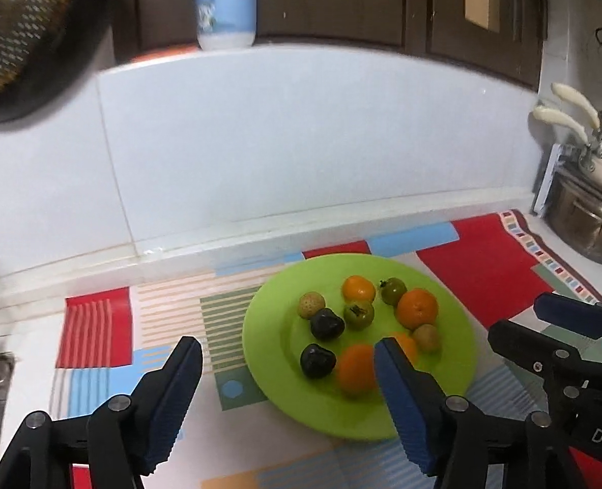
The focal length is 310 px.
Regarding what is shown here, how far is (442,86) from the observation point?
334 mm

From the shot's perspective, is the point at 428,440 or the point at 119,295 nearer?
the point at 428,440

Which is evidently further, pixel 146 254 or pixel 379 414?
pixel 146 254

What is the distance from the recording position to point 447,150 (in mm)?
395

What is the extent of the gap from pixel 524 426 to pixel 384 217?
1.150 ft

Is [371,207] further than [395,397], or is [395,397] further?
[371,207]

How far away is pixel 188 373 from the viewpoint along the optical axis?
94 millimetres

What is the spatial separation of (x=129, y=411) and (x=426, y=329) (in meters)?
0.256

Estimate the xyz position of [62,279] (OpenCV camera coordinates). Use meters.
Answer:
(-0.272, 0.037, 0.280)

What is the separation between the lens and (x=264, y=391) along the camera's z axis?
0.217m

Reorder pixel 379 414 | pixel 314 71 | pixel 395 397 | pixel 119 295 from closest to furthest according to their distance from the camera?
1. pixel 395 397
2. pixel 379 414
3. pixel 314 71
4. pixel 119 295

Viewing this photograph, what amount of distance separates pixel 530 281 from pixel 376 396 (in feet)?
0.997

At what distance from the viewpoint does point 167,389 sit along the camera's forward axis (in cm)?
7.8

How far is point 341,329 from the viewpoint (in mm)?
270

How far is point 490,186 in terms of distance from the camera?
1.543ft

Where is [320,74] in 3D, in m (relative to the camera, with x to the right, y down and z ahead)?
(0.021, -0.173, 0.283)

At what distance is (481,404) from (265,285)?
241 mm

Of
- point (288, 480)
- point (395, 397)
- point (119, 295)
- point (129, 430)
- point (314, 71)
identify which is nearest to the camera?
point (129, 430)

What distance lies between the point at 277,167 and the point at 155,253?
164 mm

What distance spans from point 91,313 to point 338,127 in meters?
0.339

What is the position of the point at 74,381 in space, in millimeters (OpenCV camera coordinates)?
(-209, 124, 211)

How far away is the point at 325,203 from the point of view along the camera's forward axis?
373 millimetres

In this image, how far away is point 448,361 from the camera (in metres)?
0.245
